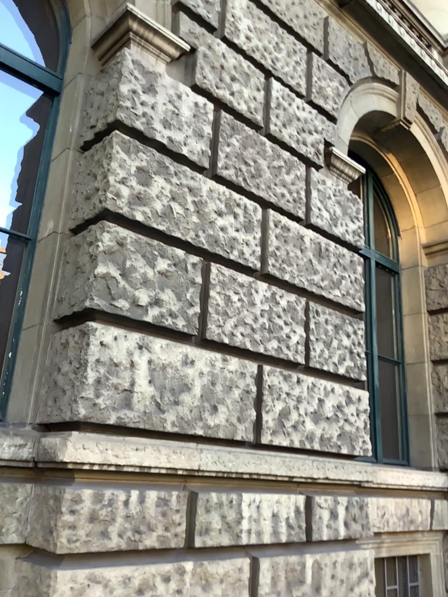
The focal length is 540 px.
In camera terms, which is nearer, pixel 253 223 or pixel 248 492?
pixel 248 492

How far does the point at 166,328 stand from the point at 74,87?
62.0 inches

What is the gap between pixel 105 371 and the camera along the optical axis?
2.44m

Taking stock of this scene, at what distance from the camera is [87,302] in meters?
2.54

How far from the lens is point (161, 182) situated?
291 centimetres

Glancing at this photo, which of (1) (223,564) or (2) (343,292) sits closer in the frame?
(1) (223,564)

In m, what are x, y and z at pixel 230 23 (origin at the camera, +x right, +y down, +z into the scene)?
(0.05, -1.84, 3.62)

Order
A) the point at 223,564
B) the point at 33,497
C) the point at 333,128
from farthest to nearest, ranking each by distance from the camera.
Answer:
the point at 333,128
the point at 223,564
the point at 33,497

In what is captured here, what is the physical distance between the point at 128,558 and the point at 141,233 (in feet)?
4.93

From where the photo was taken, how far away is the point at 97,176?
9.09 ft

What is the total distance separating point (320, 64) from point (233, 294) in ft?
7.62

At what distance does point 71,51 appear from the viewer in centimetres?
328

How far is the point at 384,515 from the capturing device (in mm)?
4064

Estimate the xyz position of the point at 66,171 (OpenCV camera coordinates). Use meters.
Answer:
(-0.87, -0.70, 3.01)

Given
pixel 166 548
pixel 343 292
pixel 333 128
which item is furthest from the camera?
pixel 333 128

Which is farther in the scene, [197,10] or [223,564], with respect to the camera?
[197,10]

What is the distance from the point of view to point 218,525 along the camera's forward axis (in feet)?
8.93

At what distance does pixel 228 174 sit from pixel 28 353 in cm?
157

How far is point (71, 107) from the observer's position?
3.13m

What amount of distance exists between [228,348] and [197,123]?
4.43 ft

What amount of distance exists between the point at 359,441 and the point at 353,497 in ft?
1.19

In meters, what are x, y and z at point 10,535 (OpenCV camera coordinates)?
(-0.90, 1.00, 2.28)

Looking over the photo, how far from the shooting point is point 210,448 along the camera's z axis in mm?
2766
